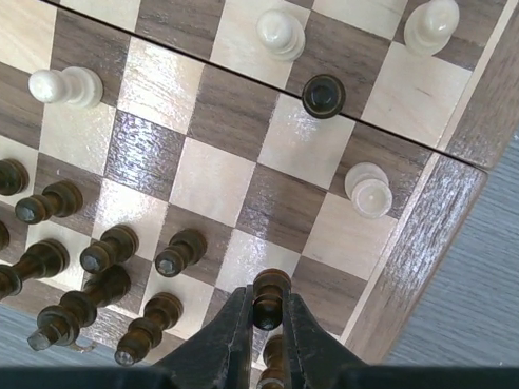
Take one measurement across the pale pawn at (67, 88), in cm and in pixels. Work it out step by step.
Real size ≈ 2.8 cm
Edges: (29, 88), (102, 88)
Apparent size = 102 − 29 = 73 px
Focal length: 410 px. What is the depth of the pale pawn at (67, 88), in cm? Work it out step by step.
Distance from the camera = focal length × real size / apparent size = 410 × 2.8 / 73 = 15.7 cm
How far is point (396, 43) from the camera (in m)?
0.145
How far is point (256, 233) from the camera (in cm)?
17.5
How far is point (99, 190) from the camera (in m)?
0.179
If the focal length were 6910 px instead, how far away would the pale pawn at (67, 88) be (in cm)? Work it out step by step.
Distance from the camera = focal length × real size / apparent size = 6910 × 2.8 / 73 = 265.0 cm
